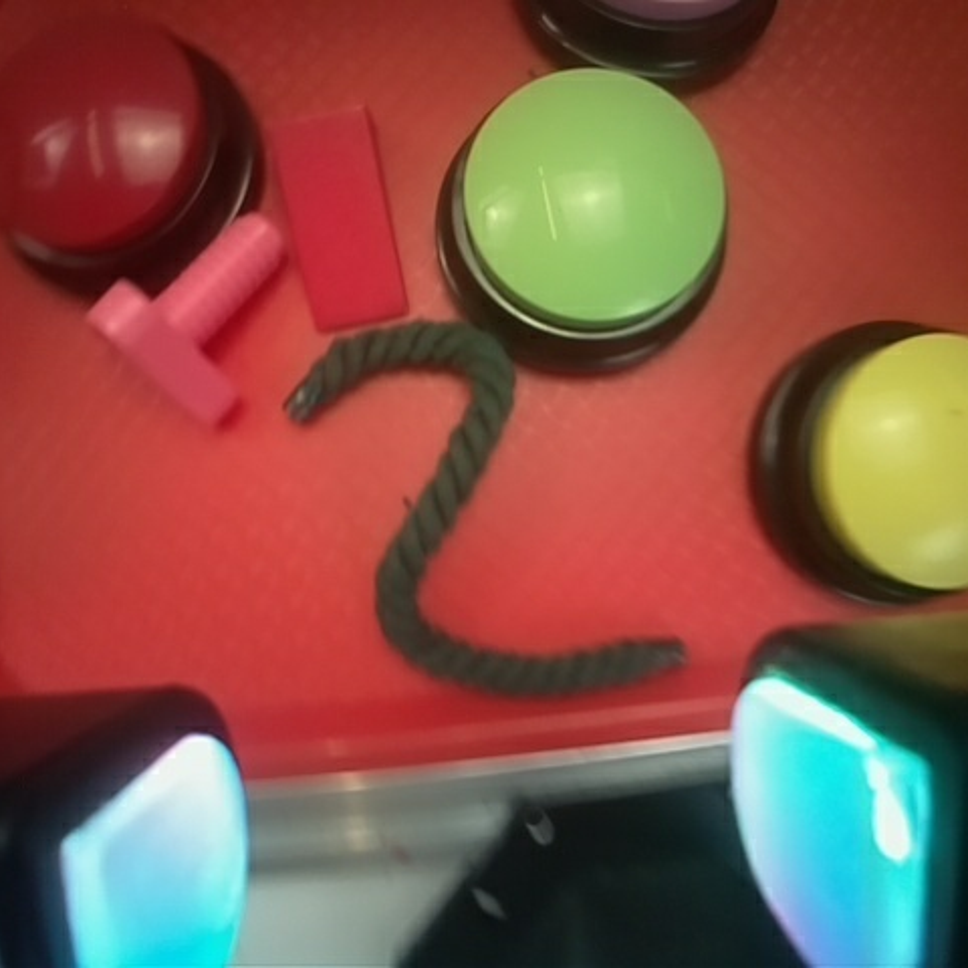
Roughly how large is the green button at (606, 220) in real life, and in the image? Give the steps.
Real span ≈ 6.9 cm
Edges: (532, 82), (654, 310)
Span in pixels = √((654 - 532)² + (310 - 82)²) = 259 px
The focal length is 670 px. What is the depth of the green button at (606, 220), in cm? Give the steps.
Distance from the camera = focal length · real span / span in pixels = 670 · 6.9 / 259 = 17.8 cm
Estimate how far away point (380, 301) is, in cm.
20.0
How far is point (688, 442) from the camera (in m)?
0.205
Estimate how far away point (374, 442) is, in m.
0.202
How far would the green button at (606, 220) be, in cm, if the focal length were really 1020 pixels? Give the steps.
Distance from the camera = focal length · real span / span in pixels = 1020 · 6.9 / 259 = 27.2 cm
